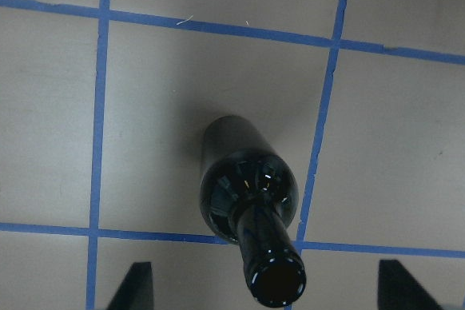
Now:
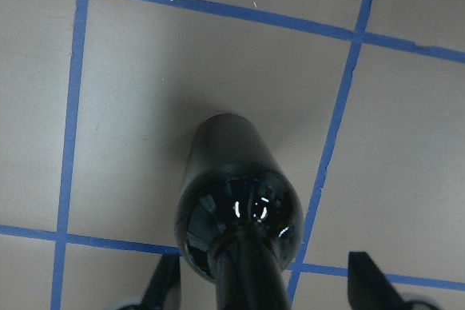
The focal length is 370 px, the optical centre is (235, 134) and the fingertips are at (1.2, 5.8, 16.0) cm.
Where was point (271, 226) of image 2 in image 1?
[275, 193]
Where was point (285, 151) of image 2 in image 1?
[281, 144]
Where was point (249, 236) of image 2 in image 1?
[258, 199]
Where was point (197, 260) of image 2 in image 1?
[220, 226]
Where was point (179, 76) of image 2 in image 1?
[188, 87]
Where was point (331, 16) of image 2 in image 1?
[312, 28]
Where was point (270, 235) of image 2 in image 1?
[274, 200]
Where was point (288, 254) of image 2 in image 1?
[289, 219]
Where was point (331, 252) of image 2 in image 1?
[328, 229]
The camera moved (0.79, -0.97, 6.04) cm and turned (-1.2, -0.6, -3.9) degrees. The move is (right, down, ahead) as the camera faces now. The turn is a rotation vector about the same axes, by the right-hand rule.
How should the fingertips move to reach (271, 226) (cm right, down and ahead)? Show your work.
Match in image 1: (275, 193)
Lens distortion: small
With the camera's turn undone = (275, 193) rotated by (1.2, 0.6, 3.9) degrees = (275, 188)
Parallax in y = 188 − 226 = -38 px
Pixels from centre = 188 − 134 = 54 px
Depth = (focal length × move down − pixels from centre × move ahead) / parallax = (370 × (-0.97) − 54 × 6.04) / (-38) = (-358.9 − 326.16) / (-38) = -685.06 / (-38) = 18.0 cm
Right of the camera = (x − centre x) × depth / focal length = (271 − 235) × 18.0 / 370 = 1.8 cm
Down from the camera = (y − centre y) × depth / focal length = (226 − 134) × 18.0 / 370 = 4.5 cm
Offset = (right, down, depth) − fingertips = (1.8, 4.5, 18.0) − (1.2, 5.8, 16.0) = (0.6, -1.3, 2.0) cm
Between the fingers? no
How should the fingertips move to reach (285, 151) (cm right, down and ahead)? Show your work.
Match in image 1: (281, 144)
Lens distortion: small
With the camera's turn undone = (281, 144) rotated by (1.2, 0.6, 3.9) degrees = (284, 140)
Parallax in y = 140 − 151 = -11 px
Pixels from centre = 140 − 134 = 6 px
Depth = (focal length × move down − pixels from centre × move ahead) / parallax = (370 × (-0.97) − 6 × 6.04) / (-11) = (-358.9 − 36.24) / (-11) = -395.14 / (-11) = 35.9 cm
Right of the camera = (x − centre x) × depth / focal length = (285 − 235) × 35.9 / 370 = 4.9 cm
Down from the camera = (y − centre y) × depth / focal length = (151 − 134) × 35.9 / 370 = 1.6 cm
Offset = (right, down, depth) − fingertips = (4.9, 1.6, 35.9) − (1.2, 5.8, 16.0) = (3.7, -4.2, 19.9) cm
Between the fingers? no
